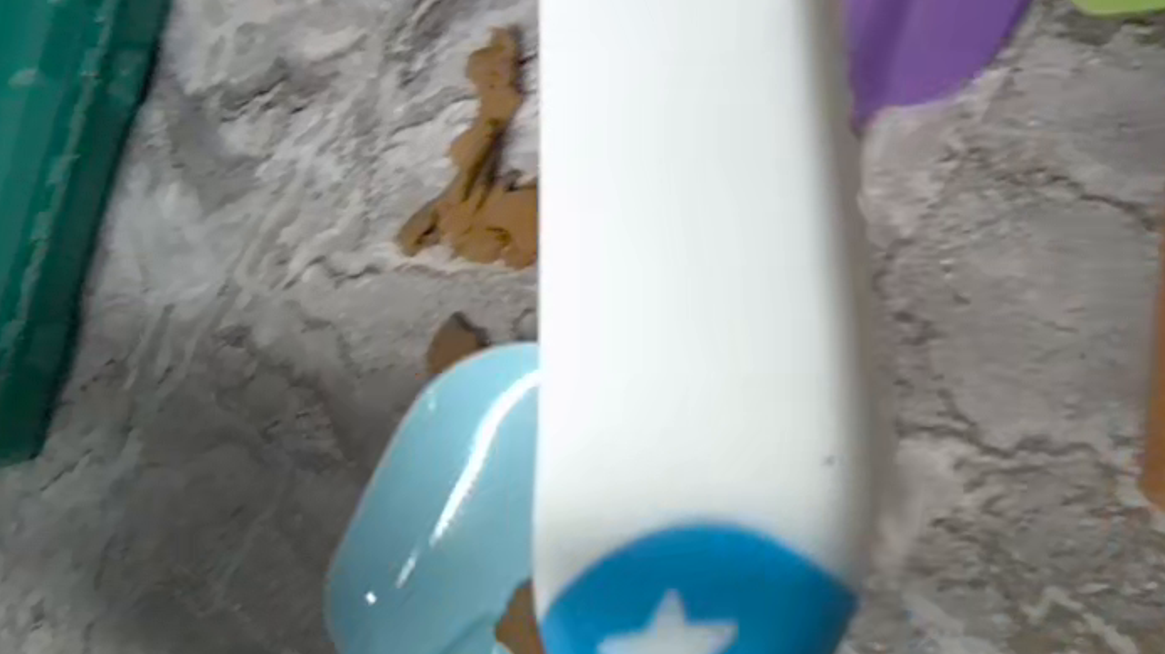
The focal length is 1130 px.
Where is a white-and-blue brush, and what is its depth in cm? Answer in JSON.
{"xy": [705, 461], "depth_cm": 10.1}
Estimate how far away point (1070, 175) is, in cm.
24.8
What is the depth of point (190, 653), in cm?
41.7
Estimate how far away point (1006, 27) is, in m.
0.261
